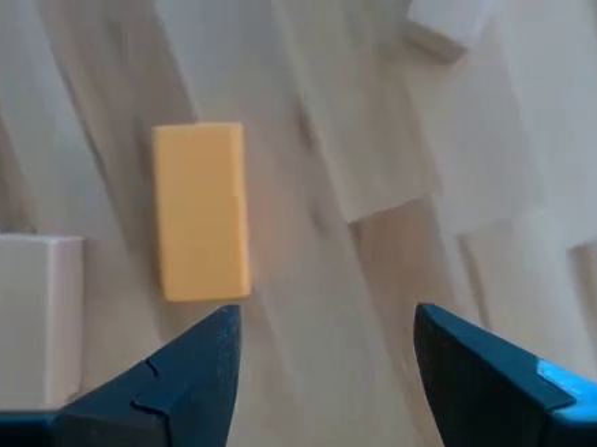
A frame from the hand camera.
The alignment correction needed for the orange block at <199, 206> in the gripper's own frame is 4 cm to the left and 1 cm up.
